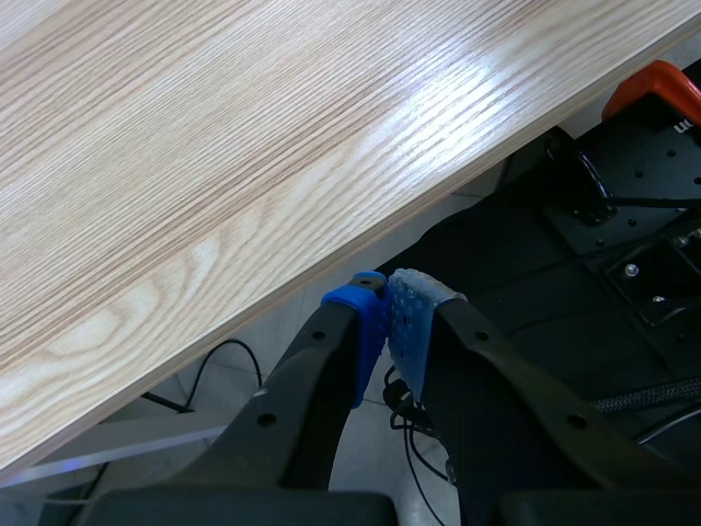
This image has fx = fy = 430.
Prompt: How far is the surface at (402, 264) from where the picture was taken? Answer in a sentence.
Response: Looking through the camera, the surface at (402, 264) is about 38.6 cm away.

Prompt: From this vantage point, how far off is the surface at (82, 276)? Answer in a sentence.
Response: Along the camera's viewing axis, the surface at (82, 276) is 18.6 cm out.

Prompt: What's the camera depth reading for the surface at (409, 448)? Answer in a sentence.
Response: Seen from the camera, the surface at (409, 448) lies at a depth of 81.0 cm.

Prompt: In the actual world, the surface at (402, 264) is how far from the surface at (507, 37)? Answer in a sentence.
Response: As the crow flies, the surface at (402, 264) to the surface at (507, 37) is 23.7 cm.

